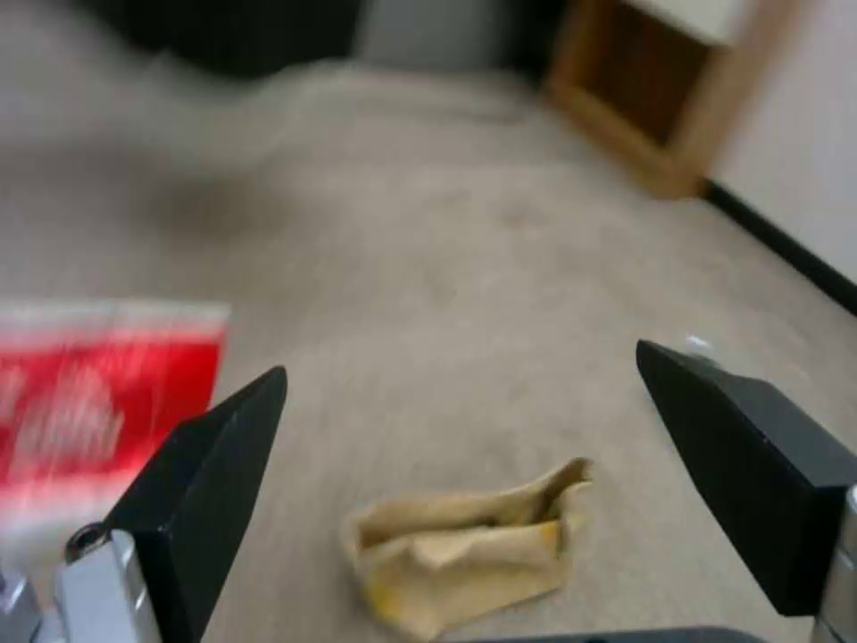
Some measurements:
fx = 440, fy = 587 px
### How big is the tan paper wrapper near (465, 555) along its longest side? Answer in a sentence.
At its longest, the tan paper wrapper near (465, 555) measures roughly 0.160 meters.

